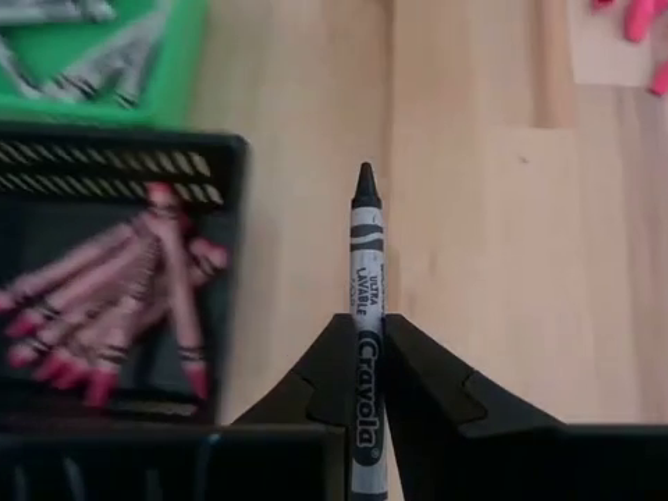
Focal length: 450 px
Along the camera's viewing axis, the grey crayon at pixel (365,279) is 10.3 centimetres out.
The estimated depth of the surface at (653,234) from the camera is 21.4 centimetres.
In this image, the depth of the surface at (363,210) is roughly 10.8 centimetres.
From the viewpoint of this photo, the surface at (313,369) is 7.5 centimetres away.
The camera's distance to the surface at (617,148) comes out to 22.3 centimetres.
The distance from the camera to the surface at (640,142) is 22.4 centimetres.
The distance between the lens and the surface at (484,199) is 21.7 centimetres.
The distance between the lens and the surface at (212,53) is 23.3 centimetres.
